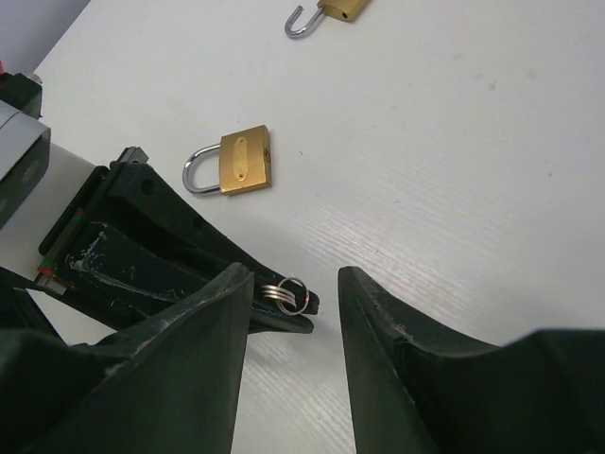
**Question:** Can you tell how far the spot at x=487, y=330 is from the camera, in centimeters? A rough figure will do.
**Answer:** Approximately 26 cm.

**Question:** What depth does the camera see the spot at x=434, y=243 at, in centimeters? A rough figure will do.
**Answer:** Approximately 30 cm.

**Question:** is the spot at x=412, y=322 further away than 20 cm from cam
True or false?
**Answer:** False.

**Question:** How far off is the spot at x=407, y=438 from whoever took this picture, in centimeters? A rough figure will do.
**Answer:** Approximately 7 cm.

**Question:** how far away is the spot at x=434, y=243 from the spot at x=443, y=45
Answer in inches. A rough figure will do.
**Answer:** Approximately 8 in.

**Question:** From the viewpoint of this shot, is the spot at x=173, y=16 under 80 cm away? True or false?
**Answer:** True.

